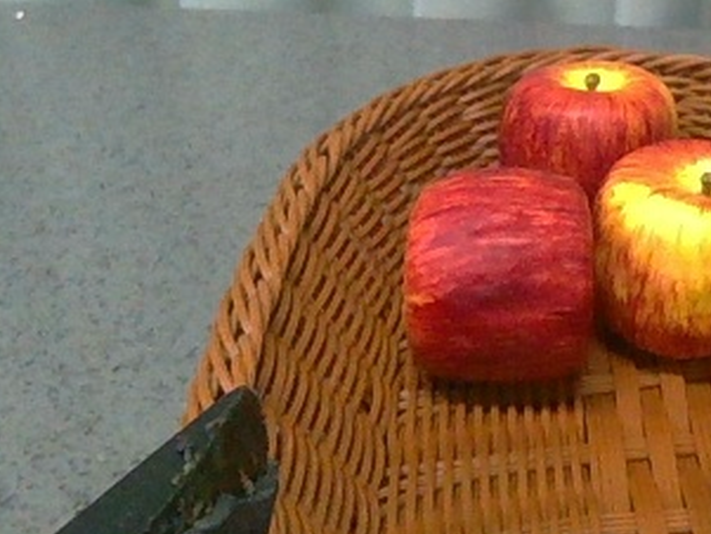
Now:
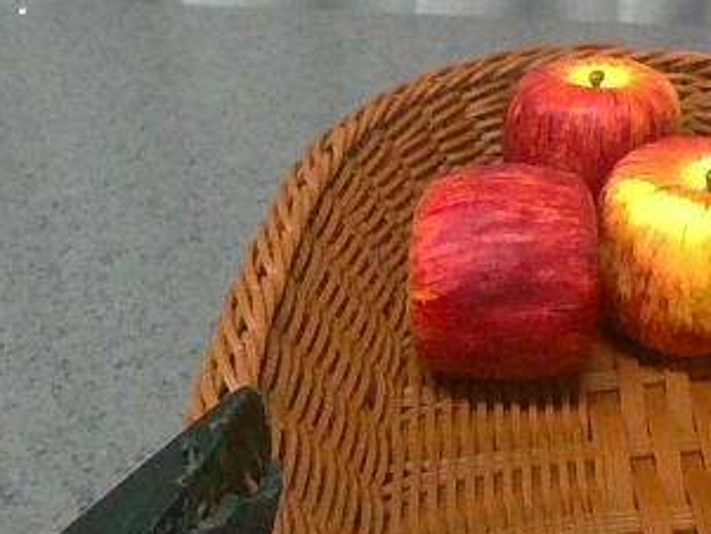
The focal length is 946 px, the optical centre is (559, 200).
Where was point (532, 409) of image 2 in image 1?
[528, 412]
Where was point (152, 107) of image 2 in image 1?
[149, 111]
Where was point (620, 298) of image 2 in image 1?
[615, 301]
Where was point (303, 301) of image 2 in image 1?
[299, 304]
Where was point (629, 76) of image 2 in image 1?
[625, 80]
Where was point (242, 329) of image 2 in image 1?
[238, 333]
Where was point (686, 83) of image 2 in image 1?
[682, 87]
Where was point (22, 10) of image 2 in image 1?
[19, 14]
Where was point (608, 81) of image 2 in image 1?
[603, 84]
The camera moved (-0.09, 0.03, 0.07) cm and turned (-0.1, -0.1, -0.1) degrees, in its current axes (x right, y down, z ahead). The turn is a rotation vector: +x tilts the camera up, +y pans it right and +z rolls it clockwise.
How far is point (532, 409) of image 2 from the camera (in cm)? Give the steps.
Same point in image 1: (528, 412)
Lens distortion: small
With the camera's turn undone = (528, 412) rotated by (0.1, 0.1, 0.1) degrees = (529, 410)
Shift in x = 529 - 532 = -3 px, too small to triangulate
Depth ≈ 30.2 cm
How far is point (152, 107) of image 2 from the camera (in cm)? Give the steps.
Same point in image 1: (149, 111)
Lens distortion: small
With the camera's turn undone = (149, 111) rotated by (0.1, 0.1, 0.1) degrees = (151, 109)
Shift in y = 109 - 107 = 2 px, too small to triangulate
Depth ≈ 52.0 cm
